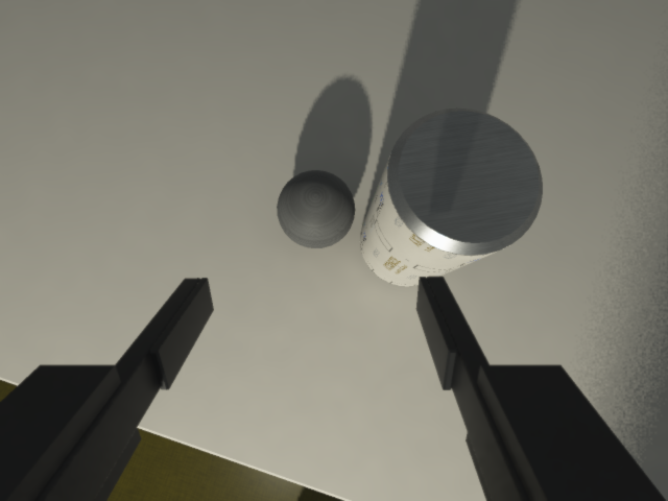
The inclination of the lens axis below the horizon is 78°.
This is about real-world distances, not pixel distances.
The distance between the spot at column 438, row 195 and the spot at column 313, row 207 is 3.5 inches.
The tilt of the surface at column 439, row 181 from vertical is 90°.
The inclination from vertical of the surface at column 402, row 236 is 0°.
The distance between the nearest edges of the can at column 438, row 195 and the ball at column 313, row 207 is 0.3 inches.
